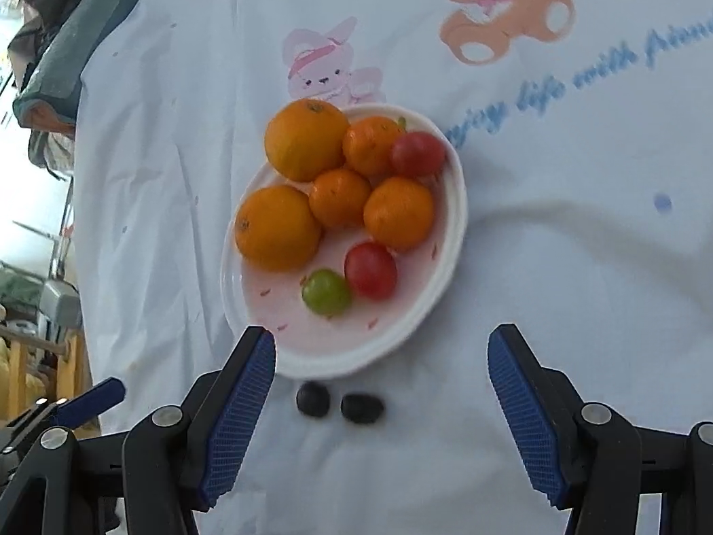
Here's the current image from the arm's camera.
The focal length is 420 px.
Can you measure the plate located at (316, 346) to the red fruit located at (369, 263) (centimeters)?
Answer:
~6.7 centimetres
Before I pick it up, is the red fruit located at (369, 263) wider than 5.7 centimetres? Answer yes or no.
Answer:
no
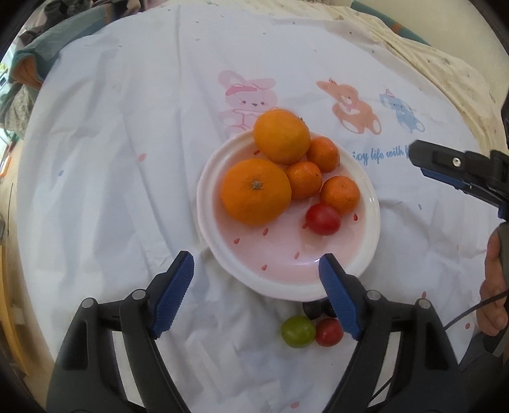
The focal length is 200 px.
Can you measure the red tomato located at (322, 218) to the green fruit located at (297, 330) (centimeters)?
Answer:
~10.9 centimetres
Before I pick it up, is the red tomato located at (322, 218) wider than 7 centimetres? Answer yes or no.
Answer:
no
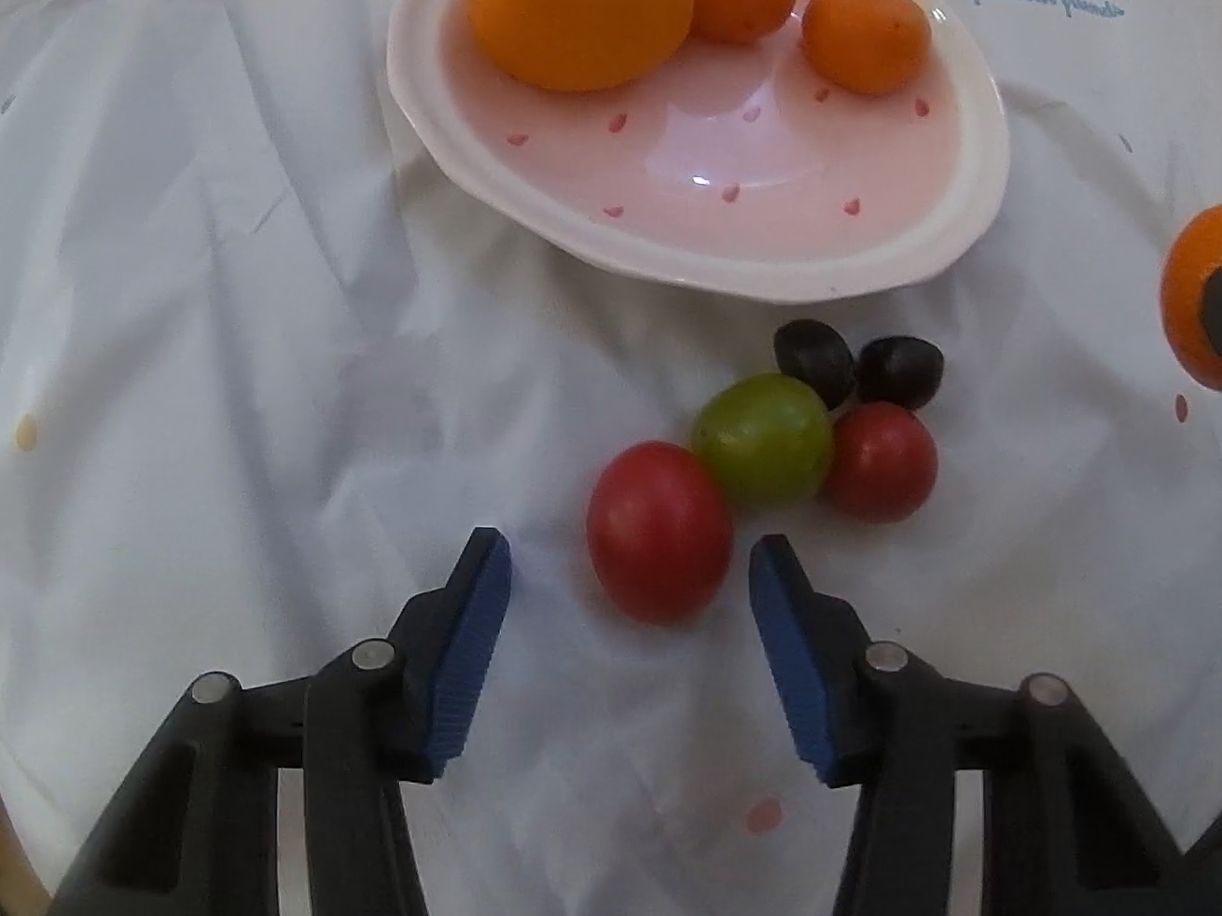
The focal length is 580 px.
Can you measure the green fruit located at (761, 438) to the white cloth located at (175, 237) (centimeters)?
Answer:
~15.9 centimetres
